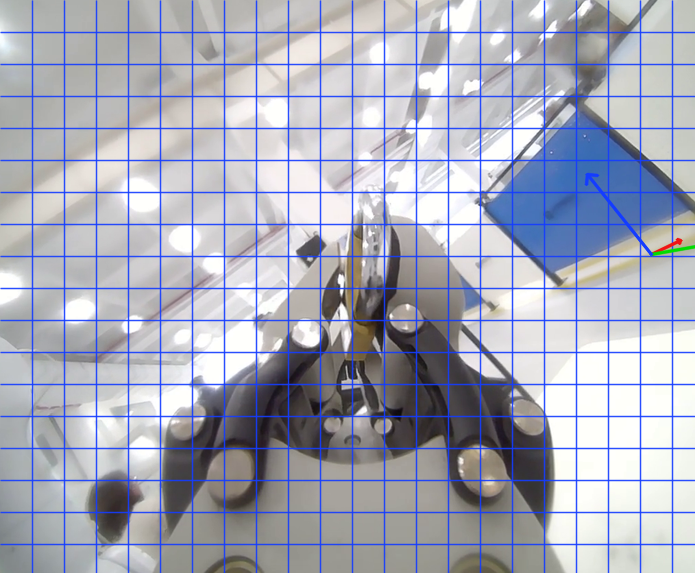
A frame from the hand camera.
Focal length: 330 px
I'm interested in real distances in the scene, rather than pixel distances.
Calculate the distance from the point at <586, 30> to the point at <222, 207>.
about 6.17 m
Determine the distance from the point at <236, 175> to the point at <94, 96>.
about 1.58 m
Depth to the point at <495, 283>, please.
about 3.83 m
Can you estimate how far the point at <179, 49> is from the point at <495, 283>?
about 3.89 m
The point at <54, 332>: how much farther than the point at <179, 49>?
about 1.39 m
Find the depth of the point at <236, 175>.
about 3.86 m
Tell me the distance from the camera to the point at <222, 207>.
about 4.18 m
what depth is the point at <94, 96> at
about 2.43 m
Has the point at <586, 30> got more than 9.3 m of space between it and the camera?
no
